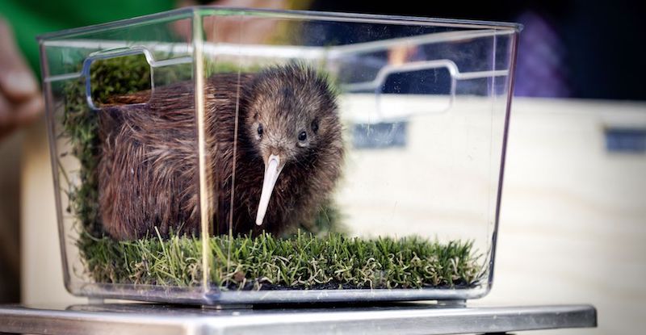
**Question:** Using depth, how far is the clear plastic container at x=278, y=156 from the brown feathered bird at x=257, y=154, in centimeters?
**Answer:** Around 1.5 cm

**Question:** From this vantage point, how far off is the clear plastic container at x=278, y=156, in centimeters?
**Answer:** Around 101.8 cm

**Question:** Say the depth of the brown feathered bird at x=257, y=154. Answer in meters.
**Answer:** Around 1.016 m

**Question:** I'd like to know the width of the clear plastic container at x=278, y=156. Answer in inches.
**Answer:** Around 9.1 in

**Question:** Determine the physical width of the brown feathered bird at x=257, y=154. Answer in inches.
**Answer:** Around 4.7 in

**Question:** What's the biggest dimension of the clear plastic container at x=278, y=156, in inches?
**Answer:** Around 14.3 in

